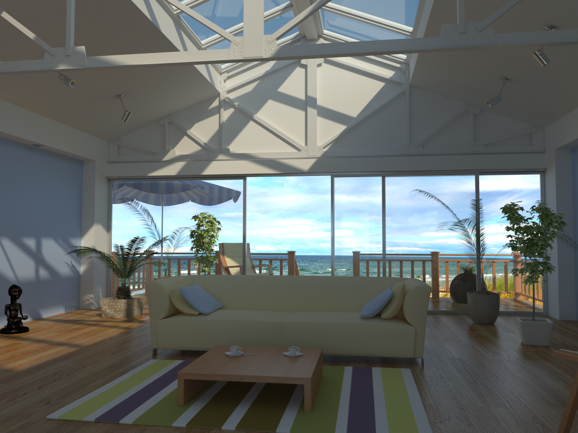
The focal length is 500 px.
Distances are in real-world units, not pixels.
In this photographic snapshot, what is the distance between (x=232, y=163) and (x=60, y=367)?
415 centimetres

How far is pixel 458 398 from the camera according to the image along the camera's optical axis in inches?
125

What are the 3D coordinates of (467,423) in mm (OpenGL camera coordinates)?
(973, -1130, -2735)

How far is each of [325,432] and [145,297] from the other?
5632 millimetres

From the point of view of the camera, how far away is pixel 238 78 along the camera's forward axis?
7.61 metres

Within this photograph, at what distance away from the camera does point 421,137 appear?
7154 mm

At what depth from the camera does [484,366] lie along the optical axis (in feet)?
13.1

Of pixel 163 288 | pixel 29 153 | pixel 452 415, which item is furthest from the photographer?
pixel 29 153

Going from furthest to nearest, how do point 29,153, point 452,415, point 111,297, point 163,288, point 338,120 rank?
point 338,120
point 111,297
point 29,153
point 163,288
point 452,415

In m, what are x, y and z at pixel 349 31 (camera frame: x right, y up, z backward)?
(0.84, 2.57, -6.96)

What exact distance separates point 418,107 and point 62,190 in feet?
16.9

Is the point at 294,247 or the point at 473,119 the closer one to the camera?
the point at 473,119

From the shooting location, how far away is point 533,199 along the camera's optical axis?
272 inches

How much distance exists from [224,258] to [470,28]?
5.14 m

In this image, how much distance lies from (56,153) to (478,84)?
562cm

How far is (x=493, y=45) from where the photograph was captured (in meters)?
3.16

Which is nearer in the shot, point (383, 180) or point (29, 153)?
point (29, 153)

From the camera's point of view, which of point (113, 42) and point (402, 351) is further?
point (113, 42)

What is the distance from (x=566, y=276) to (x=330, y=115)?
3.83 metres

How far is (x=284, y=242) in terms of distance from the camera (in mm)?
13894

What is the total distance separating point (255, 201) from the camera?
13901mm

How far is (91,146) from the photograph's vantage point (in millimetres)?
7324

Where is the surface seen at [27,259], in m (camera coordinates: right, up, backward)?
(-3.25, -0.53, -6.23)
